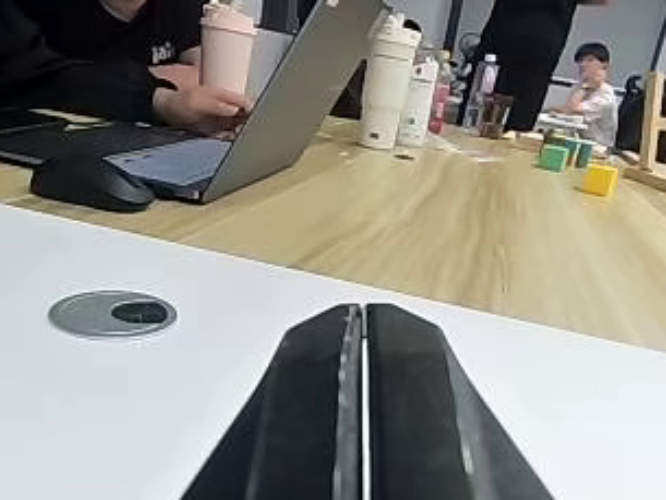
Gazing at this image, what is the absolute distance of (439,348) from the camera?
7.9cm

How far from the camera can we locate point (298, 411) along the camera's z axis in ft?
0.22

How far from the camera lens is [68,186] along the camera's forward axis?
1.801 feet

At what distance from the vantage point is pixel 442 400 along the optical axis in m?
0.07

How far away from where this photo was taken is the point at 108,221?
1.720ft

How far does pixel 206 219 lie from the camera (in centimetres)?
56.9
